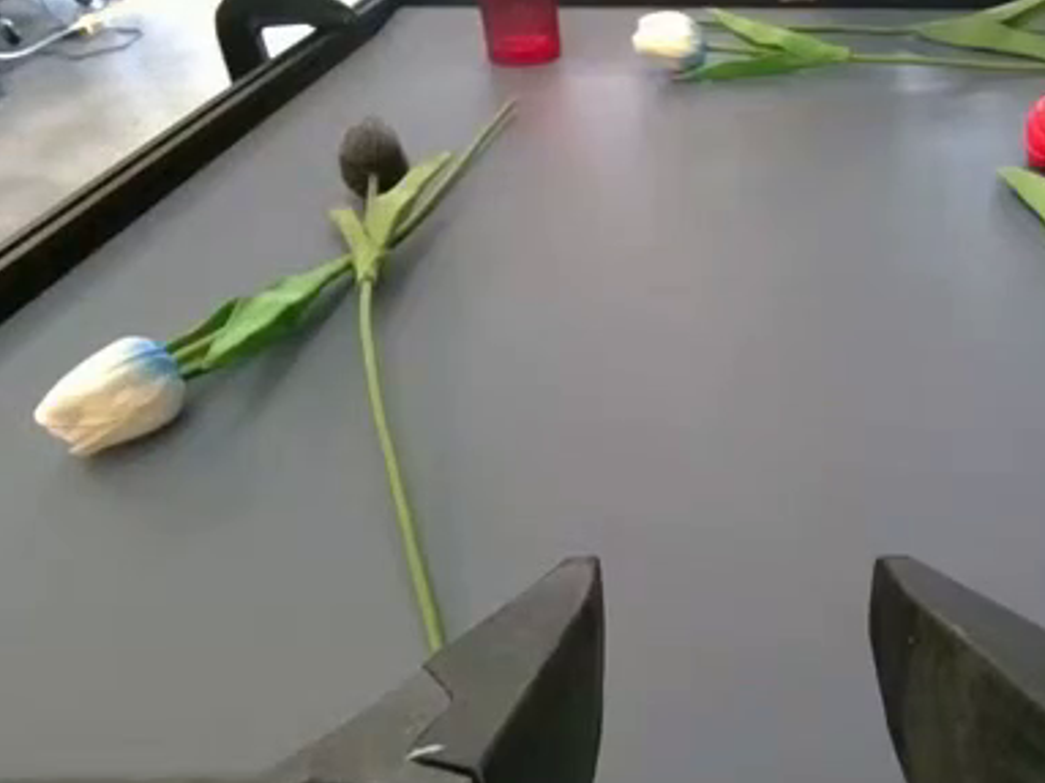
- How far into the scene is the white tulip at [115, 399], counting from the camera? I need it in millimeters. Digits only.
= 308
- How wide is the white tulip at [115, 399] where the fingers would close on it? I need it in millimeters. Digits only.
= 31
